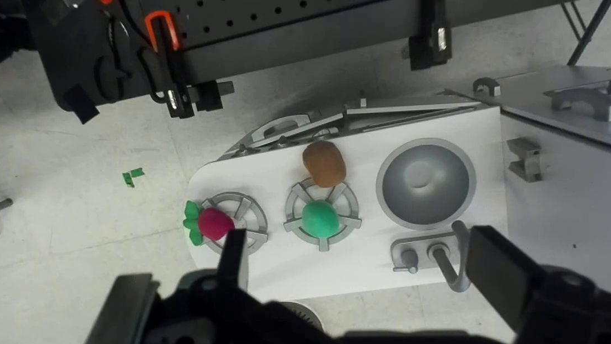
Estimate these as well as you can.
If you removed whichever of the green round toy seen at [321, 220] or the pink-and-green toy seen at [215, 223] is further left in the image, which would remain?
A: the green round toy
B: the pink-and-green toy
A: the green round toy
Which direction, left or right as seen by the camera, moves the curved faucet horizontally farther from the green round toy seen at [321, 220]?
A: right
B: left
A: right
If the two objects switched spots, which would shift right in the camera's view, the pink-and-green toy seen at [215, 223] or the curved faucet?
A: the curved faucet
B: the pink-and-green toy
B: the pink-and-green toy
